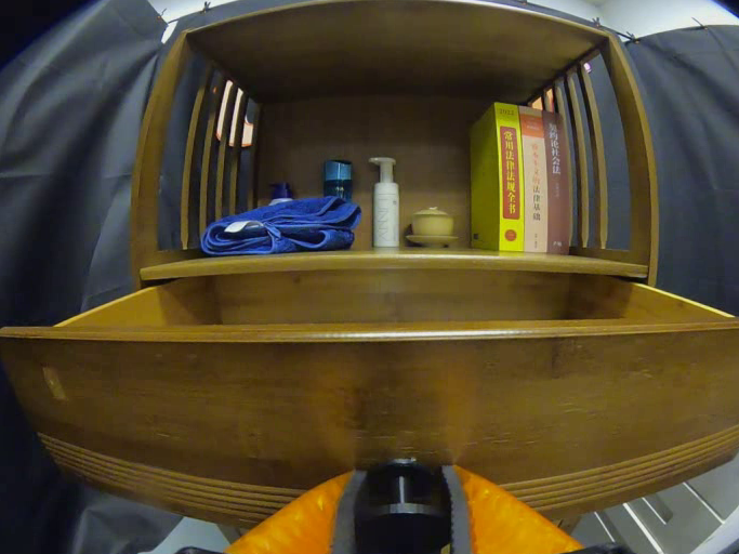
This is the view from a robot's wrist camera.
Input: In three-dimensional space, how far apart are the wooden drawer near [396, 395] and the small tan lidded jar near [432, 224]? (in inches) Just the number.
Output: 19.8
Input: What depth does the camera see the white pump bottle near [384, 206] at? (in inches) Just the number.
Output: 25.2
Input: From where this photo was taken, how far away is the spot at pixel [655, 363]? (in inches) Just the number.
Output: 4.8
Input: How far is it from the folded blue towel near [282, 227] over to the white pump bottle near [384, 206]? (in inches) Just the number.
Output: 10.5
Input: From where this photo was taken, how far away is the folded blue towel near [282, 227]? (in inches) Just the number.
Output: 16.6
